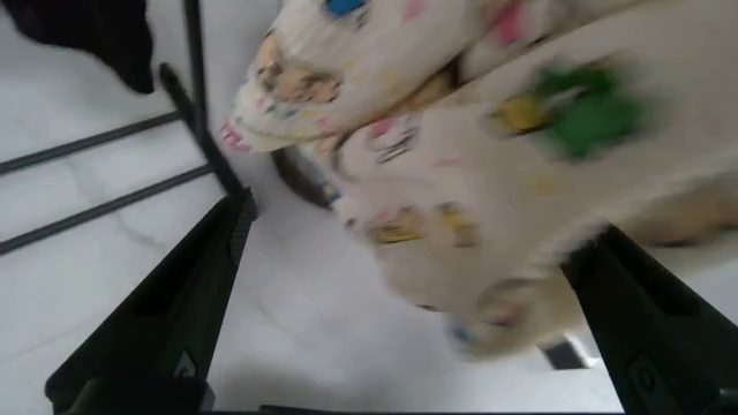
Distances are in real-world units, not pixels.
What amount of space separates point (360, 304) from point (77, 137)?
63.2cm

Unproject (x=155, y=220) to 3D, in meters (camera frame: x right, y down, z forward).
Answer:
(-0.392, 0.024, 0.692)

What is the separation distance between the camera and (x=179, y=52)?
0.850 m

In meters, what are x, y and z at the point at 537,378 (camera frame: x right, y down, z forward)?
(0.363, 0.361, 0.784)

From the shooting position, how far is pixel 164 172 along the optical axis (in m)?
0.733

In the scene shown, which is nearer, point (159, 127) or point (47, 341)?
point (47, 341)

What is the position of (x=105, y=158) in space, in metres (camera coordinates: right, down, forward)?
(-0.498, -0.095, 0.709)

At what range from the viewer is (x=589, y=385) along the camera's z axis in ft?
2.666

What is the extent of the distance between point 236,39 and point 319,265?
24.05 inches

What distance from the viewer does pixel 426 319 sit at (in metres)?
0.767

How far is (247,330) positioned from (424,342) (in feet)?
1.125

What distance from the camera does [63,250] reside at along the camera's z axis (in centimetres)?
62.6

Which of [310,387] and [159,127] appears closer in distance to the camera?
[310,387]

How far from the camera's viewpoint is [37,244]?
0.617 metres

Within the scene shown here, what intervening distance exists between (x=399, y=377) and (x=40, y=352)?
0.585m

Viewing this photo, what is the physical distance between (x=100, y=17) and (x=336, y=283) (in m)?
0.545

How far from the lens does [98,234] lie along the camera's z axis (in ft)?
2.141

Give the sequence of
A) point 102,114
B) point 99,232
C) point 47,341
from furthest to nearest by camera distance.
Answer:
point 102,114
point 99,232
point 47,341

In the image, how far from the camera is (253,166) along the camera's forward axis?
2.599ft

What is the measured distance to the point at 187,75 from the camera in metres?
0.821

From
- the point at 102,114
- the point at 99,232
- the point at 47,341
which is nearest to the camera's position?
the point at 47,341

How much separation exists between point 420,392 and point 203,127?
2.160ft

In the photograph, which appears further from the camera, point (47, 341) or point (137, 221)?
point (137, 221)
